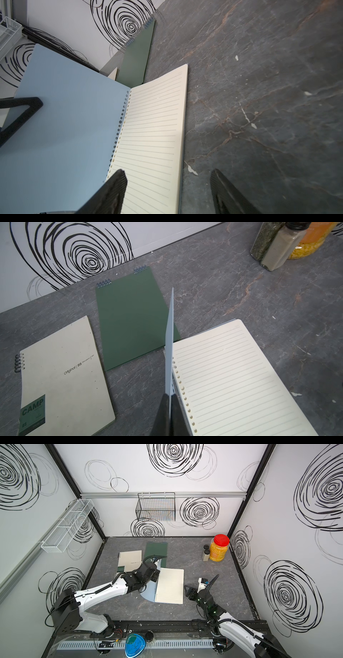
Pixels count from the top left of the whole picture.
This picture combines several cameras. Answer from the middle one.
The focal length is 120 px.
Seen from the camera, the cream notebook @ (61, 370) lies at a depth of 28.2 centimeters.
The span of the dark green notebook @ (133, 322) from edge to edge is 18.8 centimeters.
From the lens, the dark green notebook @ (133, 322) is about 31.8 centimeters away.
